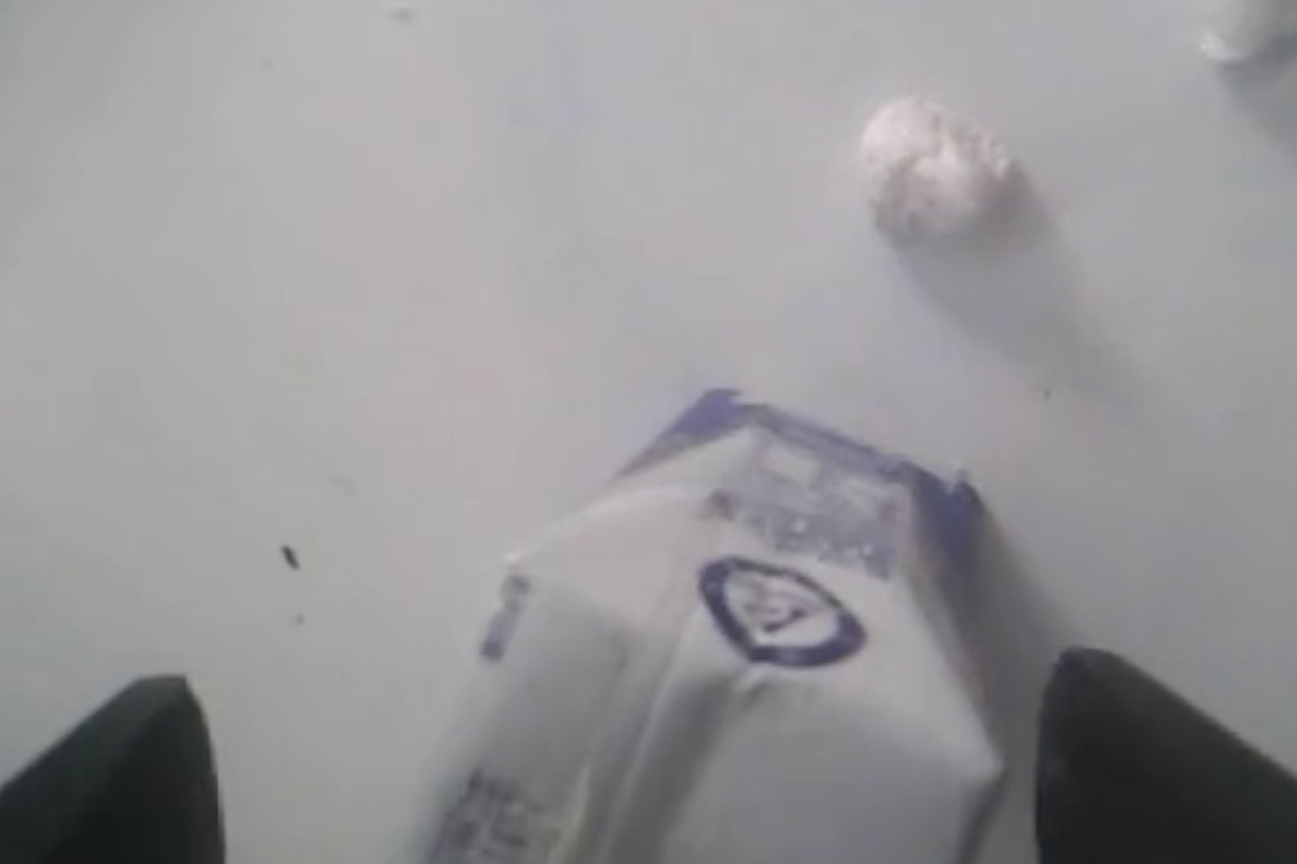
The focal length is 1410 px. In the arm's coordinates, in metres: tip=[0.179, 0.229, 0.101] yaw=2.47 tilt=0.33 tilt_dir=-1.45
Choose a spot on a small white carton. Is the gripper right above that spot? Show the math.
Small white carton: at (670, 805)
Spot straight below the gripper: (594, 800)
Gap right in the image ≈ 0.009 m
Gap up in the image ≈ 0.006 m
Image right, in the arm's axes = (cos(yaw), sin(yaw)) = (cos(2.47), sin(2.47)) = (-0.783, 0.622)
Image up, in the arm's axes = (-sin(yaw), cos(yaw)) = (-0.622, -0.783)
Move = gap right * image right + gap up * image up = 0.009 * (-0.783, 0.622) + 0.006 * (-0.622, -0.783) = (-0.011, 0.001) m
Target = tip + move = (0.179, 0.229) + (-0.011, 0.001) = (0.168, 0.230) m
Distance to move = sqrt((-0.011)^2 + 0.001^2) = 0.011 m
Lined up (within 0.02 m)? 0.011 < 0.02, so yes
